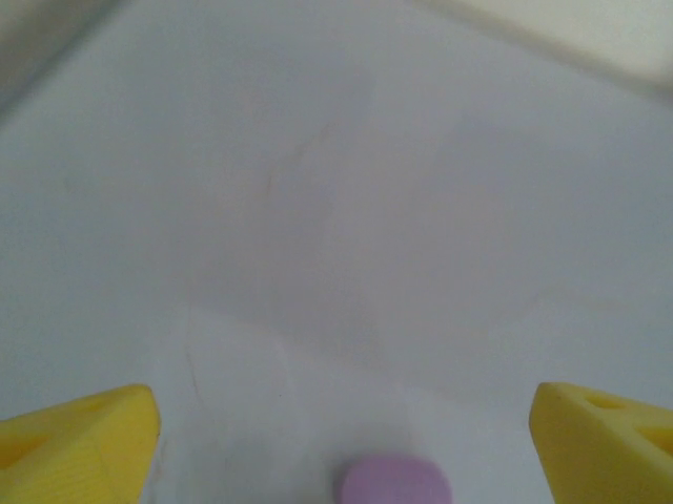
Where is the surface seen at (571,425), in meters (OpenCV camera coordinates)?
(0.044, 0.033, 0.077)

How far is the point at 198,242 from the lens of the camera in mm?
275

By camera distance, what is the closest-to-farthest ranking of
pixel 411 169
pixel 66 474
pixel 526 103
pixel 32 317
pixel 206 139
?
pixel 66 474 < pixel 32 317 < pixel 206 139 < pixel 411 169 < pixel 526 103

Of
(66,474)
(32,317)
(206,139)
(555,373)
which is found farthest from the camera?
(206,139)

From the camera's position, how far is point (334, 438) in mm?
238

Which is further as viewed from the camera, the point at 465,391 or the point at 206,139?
the point at 206,139

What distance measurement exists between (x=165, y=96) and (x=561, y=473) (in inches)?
13.50

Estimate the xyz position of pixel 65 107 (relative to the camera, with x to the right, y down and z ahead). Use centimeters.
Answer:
(-19.9, -10.4, 30.0)

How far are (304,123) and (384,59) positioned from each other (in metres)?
0.119

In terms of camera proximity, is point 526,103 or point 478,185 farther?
point 526,103

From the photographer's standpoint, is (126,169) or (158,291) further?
(126,169)

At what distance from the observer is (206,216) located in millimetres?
284

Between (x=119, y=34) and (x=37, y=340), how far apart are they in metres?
0.257

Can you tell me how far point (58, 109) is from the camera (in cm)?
29.8

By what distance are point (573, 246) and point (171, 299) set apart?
30.9cm

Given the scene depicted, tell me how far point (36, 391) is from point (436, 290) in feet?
0.815

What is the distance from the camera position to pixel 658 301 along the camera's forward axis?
329 mm

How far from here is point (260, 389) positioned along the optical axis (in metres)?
0.242

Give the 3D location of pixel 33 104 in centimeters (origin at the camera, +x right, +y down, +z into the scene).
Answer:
(-22.0, -10.5, 29.6)

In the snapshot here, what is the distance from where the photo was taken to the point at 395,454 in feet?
0.790

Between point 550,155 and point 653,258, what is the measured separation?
12.3 cm

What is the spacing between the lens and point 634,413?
7.4 centimetres

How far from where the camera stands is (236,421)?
23.2 cm
